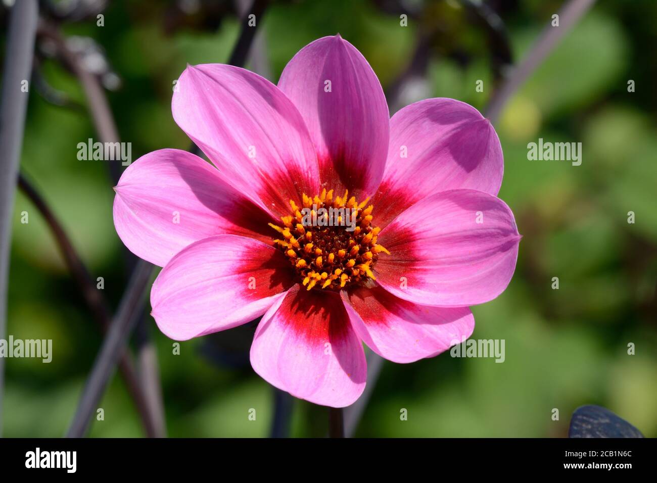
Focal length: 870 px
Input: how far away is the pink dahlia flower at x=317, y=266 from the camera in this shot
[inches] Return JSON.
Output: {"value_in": 7.6}
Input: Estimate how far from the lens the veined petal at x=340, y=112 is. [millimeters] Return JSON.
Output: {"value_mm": 185}
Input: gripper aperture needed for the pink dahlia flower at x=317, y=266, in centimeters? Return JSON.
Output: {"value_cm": 8.4}
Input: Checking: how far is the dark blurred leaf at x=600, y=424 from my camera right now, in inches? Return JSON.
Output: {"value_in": 6.7}
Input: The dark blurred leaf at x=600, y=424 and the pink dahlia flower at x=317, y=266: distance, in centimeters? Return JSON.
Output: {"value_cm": 6.7}
